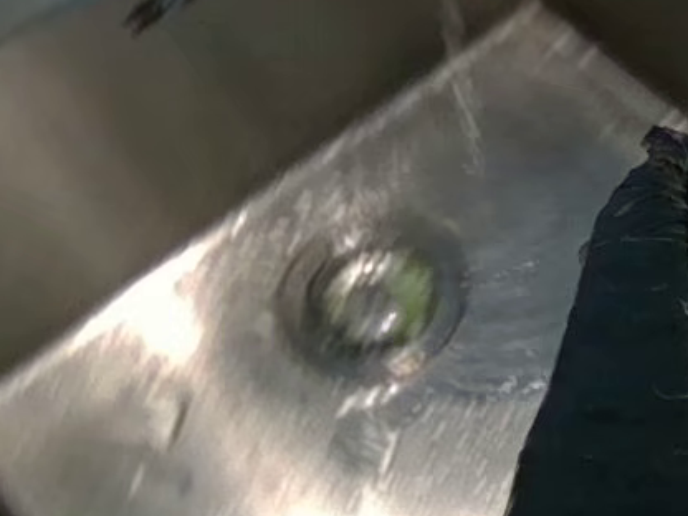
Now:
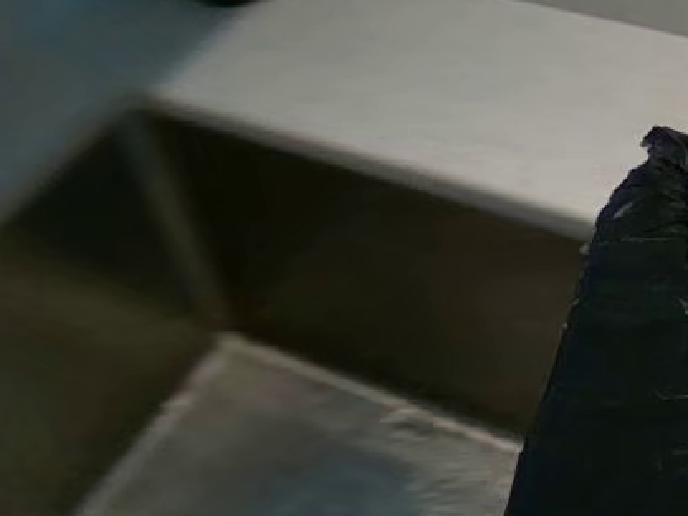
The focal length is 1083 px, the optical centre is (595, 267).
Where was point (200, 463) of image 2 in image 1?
[474, 116]
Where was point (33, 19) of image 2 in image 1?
out of view
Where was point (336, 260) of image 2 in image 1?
out of view
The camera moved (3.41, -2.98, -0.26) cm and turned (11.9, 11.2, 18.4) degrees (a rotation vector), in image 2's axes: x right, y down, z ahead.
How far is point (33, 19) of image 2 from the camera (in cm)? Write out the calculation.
Same point in image 1: out of view, so can't triangulate
Depth: about 67.7 cm
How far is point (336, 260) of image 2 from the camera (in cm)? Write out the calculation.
Same point in image 1: out of view, so can't triangulate
Depth: about 67.4 cm
